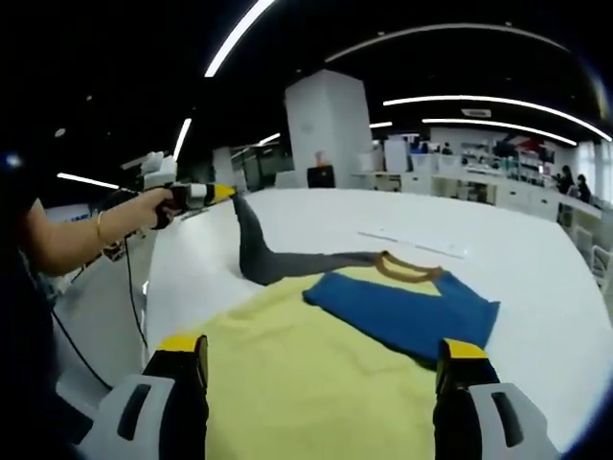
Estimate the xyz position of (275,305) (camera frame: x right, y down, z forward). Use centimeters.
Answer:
(-6.7, 9.2, 30.9)

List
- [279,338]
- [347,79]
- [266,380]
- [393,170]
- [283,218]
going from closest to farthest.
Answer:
1. [266,380]
2. [279,338]
3. [283,218]
4. [393,170]
5. [347,79]

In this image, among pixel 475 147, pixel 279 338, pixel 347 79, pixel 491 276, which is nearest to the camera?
pixel 279 338

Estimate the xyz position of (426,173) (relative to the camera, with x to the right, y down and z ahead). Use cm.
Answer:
(126.4, -84.7, 200.5)

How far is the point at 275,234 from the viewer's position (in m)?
0.635

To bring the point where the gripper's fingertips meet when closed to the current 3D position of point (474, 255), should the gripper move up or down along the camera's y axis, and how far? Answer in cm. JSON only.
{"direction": "up", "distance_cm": 3.7}

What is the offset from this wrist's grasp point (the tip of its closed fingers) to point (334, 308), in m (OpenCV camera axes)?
(0.013, 0.032, 0.154)

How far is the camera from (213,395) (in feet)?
0.536

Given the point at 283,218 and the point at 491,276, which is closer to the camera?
the point at 491,276

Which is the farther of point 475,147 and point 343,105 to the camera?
point 475,147

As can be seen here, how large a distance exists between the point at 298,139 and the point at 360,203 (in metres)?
2.821

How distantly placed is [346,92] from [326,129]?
88.2 cm

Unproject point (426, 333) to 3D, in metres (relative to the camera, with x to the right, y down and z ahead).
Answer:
(0.132, 0.104, 0.205)

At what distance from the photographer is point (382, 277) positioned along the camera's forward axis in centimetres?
33.9

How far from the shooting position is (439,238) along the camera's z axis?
453 millimetres

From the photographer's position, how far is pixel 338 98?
256.2cm

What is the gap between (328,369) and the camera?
0.635 ft

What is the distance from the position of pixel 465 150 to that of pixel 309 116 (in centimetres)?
492.2

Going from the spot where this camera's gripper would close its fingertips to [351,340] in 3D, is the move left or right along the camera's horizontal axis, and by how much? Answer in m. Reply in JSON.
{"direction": "right", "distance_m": 0.030}

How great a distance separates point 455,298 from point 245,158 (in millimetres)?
6073

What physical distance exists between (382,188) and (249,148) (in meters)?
4.081

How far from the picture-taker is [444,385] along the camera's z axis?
0.200 feet

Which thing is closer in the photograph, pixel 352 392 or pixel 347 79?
pixel 352 392

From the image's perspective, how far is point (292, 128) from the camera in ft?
10.174

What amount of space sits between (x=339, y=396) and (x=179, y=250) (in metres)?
0.745

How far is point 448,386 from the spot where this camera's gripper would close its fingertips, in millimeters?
83

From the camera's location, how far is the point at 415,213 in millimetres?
659
